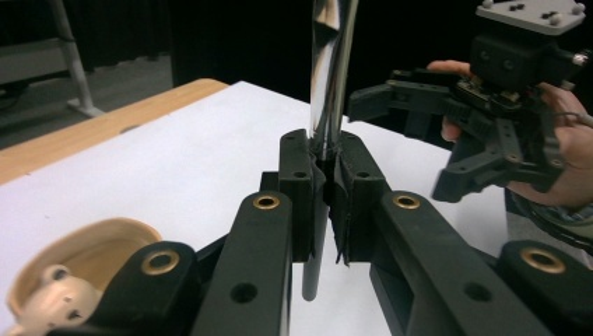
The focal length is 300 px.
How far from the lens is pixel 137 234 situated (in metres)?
0.21

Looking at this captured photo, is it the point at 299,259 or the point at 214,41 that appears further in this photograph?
the point at 214,41

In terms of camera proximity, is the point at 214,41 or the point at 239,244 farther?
the point at 214,41

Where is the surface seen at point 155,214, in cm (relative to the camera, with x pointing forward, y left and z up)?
(31.6, 14.7, -4.9)

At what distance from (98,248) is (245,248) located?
196mm

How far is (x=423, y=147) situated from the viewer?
503mm

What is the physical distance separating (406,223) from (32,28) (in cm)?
203.5

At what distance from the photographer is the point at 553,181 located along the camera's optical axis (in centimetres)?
17.5

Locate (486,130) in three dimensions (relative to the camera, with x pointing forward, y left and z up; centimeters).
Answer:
(21.4, -13.4, 2.6)

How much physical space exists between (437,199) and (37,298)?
0.21 m

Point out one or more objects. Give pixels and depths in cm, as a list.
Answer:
- thin rod [329, 105]: 9.4 cm

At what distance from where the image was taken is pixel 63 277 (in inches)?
5.59

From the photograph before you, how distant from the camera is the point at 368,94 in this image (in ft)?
0.78

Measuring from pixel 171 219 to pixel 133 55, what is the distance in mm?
2300

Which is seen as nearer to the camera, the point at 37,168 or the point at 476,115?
the point at 476,115

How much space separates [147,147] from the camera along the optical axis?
406 mm

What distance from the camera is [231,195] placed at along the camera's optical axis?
1.164 ft

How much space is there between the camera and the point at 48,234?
0.914ft
